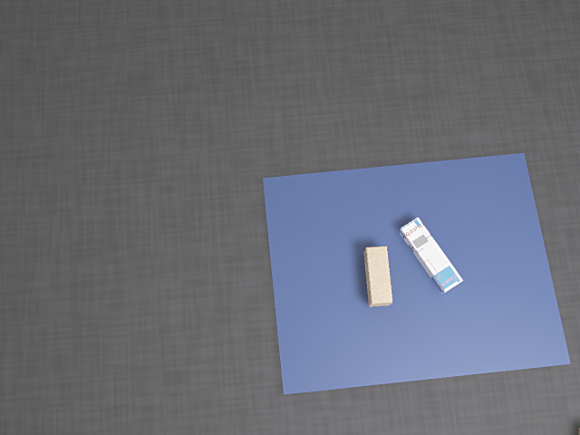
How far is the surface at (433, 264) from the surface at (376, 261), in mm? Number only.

55

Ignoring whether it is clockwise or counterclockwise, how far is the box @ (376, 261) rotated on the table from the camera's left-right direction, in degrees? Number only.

87

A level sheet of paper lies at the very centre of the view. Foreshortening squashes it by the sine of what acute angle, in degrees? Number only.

74

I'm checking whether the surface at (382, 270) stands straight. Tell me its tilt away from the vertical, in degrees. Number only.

90

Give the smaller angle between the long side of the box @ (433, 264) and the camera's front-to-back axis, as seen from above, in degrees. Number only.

32

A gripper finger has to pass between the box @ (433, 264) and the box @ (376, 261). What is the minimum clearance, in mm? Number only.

24

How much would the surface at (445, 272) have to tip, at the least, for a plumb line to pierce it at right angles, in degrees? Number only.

0

